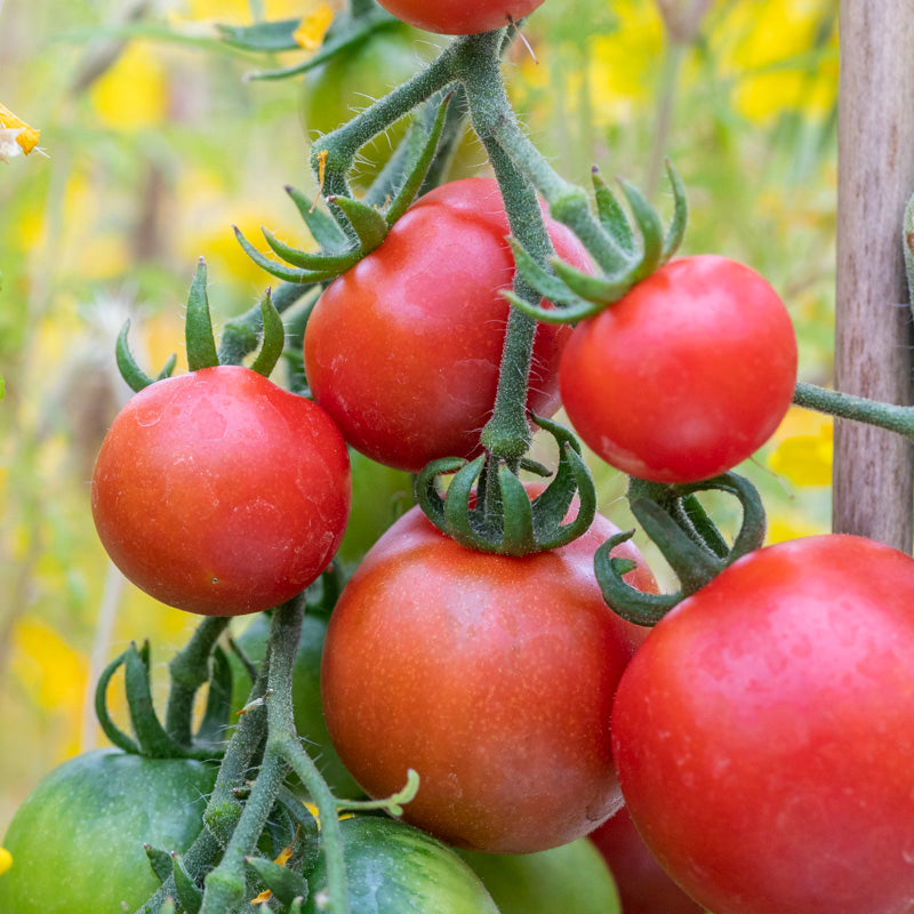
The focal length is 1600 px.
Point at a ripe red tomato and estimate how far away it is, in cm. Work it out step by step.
Position in the image: (479, 683)
Edge pixels: (386, 532), (575, 838)
Size in the image = √((575 − 386)² + (838 − 532)²) = 360 px
Actual size ≈ 6.7 cm
Depth = focal length × actual size / size in the image = 1600 × 6.7 / 360 = 29.8 cm
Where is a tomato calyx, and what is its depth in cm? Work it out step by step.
Position in the image: (608, 253)
Edge pixels: (523, 312), (683, 195)
Size in the image = √((683 − 523)² + (312 − 195)²) = 198 px
Actual size ≈ 3.2 cm
Depth = focal length × actual size / size in the image = 1600 × 3.2 / 198 = 25.9 cm
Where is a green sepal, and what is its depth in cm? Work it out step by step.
Position in the image: (418, 166)
Edge pixels: (390, 225), (453, 93)
Size in the image = √((453 − 390)² + (225 − 93)²) = 146 px
Actual size ≈ 2.8 cm
Depth = focal length × actual size / size in the image = 1600 × 2.8 / 146 = 30.7 cm
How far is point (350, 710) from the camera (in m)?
0.306
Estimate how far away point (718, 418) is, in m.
0.258
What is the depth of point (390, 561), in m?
0.313
